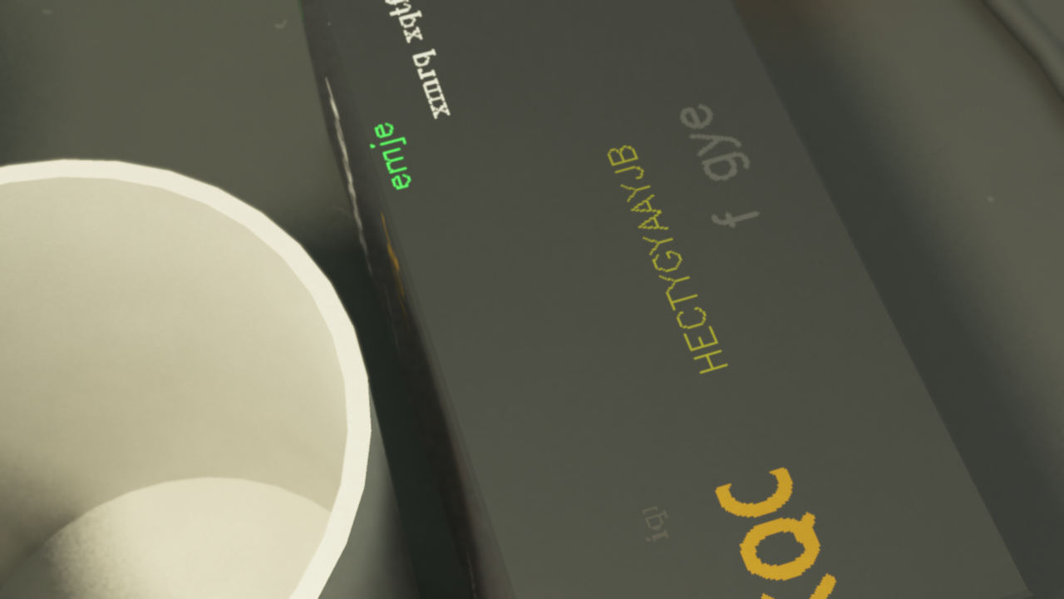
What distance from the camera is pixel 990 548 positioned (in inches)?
8.11

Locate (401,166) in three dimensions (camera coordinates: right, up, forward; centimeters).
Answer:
(-2.0, 2.0, 24.0)

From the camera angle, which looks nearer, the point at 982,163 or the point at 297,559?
the point at 297,559

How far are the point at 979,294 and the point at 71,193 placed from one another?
19.5cm

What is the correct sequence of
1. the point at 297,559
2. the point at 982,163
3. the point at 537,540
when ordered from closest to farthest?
the point at 537,540, the point at 297,559, the point at 982,163

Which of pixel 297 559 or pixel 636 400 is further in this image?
pixel 297 559

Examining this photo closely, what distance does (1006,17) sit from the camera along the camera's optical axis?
0.37 metres

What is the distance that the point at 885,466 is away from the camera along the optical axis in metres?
0.21

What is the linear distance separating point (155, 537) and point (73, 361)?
0.173 feet

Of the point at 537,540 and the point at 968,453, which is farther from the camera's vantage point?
the point at 968,453

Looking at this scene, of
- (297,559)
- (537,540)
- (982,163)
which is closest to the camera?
(537,540)

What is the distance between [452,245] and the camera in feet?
0.76

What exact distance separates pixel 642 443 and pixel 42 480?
0.436 ft

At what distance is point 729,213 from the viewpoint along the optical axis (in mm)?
234

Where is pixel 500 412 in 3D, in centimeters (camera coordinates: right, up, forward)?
(-0.4, -1.6, 21.8)

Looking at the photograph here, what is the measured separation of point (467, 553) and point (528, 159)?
74mm

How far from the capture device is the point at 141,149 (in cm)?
36.3

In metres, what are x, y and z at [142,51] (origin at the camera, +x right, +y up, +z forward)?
(-0.093, 0.059, 0.378)

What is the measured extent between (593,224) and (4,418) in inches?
4.41

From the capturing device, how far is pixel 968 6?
1.243 ft

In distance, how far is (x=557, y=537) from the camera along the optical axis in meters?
0.21

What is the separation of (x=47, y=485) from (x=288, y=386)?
0.06m

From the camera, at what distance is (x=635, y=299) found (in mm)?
227
